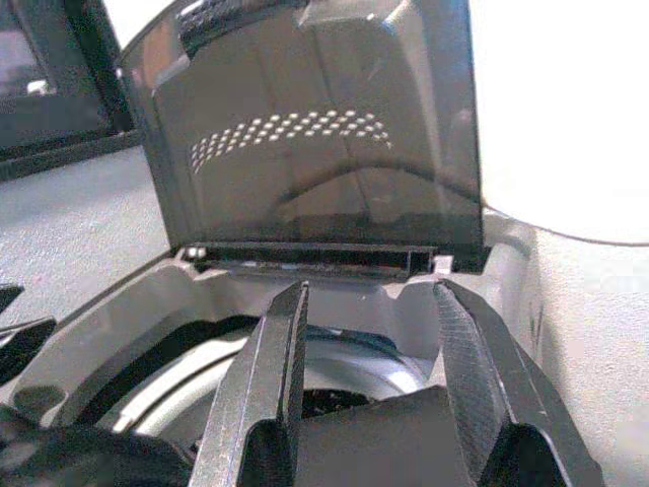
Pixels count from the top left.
1. Quick one: depth of the surface at (465,437)? Reply in plain English.
It's roughly 8.1 centimeters from the lens.
2. Give the depth of the surface at (251,222) relative to the camera. Reply in plain English.
Maybe 50.9 centimeters.
3. quick q: the surface at (75,84) farther from cam than the surface at (422,280)? Answer yes or no.
yes
